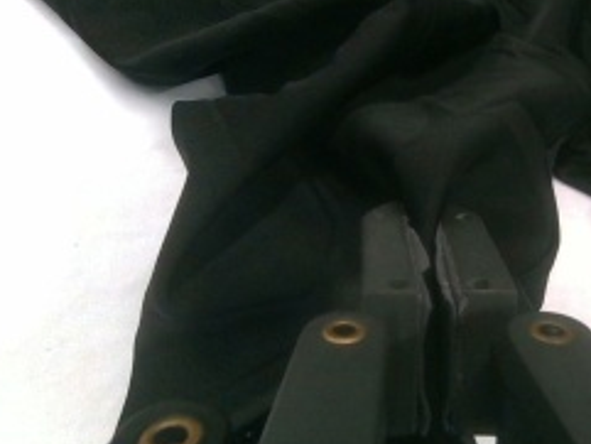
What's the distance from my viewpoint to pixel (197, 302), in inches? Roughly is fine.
Depth: 5 in.
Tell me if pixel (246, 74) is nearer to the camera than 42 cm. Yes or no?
yes
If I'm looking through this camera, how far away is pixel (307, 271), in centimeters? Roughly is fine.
About 14 cm.
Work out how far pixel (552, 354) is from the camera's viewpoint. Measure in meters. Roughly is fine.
The camera is 0.06 m from pixel (552, 354).
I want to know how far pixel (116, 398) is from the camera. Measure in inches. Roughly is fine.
Looks like 5 in.
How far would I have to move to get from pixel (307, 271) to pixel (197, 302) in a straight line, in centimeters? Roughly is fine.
They're about 3 cm apart.
